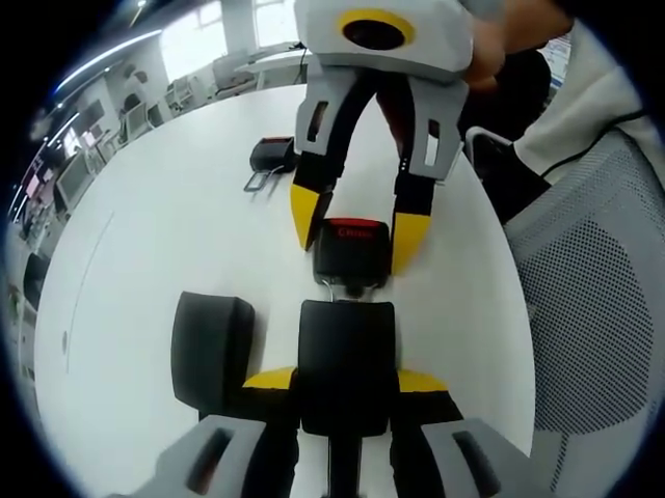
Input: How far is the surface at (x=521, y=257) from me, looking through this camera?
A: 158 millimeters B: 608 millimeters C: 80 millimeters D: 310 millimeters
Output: A
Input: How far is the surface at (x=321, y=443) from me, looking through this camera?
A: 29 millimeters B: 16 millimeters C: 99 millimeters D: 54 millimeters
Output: C
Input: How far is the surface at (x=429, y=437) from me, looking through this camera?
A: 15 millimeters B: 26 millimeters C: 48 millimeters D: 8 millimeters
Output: C
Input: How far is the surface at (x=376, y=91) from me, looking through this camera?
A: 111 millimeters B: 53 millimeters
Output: A
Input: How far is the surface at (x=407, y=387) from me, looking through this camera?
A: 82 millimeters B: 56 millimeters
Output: A
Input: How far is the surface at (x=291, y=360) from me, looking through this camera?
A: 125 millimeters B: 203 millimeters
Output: A
